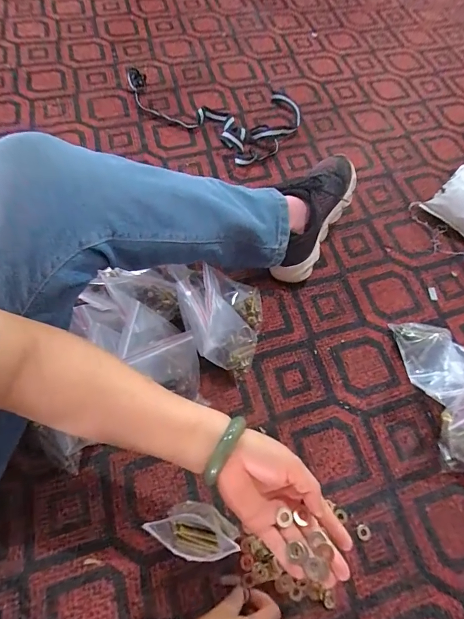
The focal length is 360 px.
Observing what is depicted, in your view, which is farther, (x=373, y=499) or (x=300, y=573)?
(x=373, y=499)

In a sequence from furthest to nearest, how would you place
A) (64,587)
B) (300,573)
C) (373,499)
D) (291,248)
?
1. (291,248)
2. (373,499)
3. (64,587)
4. (300,573)

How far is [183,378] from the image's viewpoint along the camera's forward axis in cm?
50.8

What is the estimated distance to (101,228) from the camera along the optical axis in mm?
362

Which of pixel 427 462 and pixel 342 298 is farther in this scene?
pixel 342 298

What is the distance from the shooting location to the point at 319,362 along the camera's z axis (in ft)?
1.835

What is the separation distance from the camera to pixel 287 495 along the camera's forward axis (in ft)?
1.133

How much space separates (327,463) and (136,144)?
689 millimetres

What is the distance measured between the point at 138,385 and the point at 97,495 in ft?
0.760

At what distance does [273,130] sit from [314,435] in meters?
0.607

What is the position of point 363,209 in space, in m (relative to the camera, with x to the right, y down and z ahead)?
(0.263, -0.200, 0.711)

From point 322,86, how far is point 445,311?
606 millimetres

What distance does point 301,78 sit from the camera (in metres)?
0.863

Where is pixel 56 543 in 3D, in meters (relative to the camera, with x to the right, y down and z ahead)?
(-0.214, 0.285, 0.434)

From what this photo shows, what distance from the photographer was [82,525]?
445 mm

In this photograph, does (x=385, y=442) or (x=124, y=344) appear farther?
(x=385, y=442)

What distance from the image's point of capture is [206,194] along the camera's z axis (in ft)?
1.488

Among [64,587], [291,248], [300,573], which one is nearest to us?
[300,573]

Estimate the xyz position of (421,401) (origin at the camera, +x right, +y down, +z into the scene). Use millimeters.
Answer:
(286, 139, 537)

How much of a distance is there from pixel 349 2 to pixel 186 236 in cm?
108.7

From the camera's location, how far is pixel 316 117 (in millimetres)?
801

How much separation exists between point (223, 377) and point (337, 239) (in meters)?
0.341

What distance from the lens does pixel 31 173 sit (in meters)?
0.332
